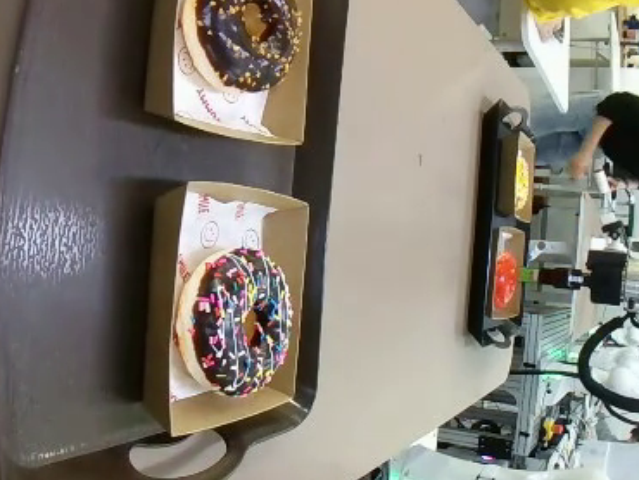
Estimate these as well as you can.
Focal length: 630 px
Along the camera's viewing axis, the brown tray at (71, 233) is 12.4in out.
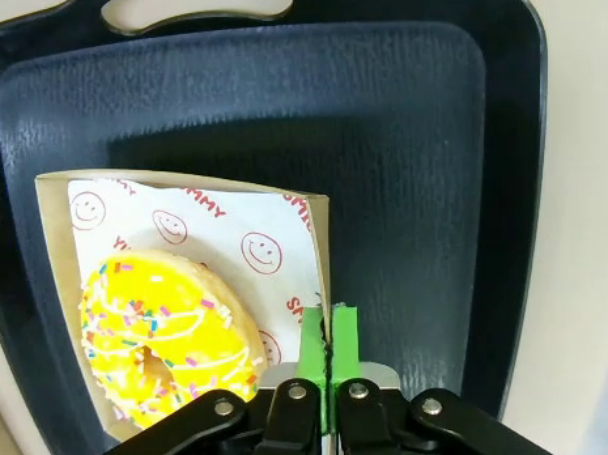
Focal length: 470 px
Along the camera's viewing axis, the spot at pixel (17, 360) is 9.7in out.
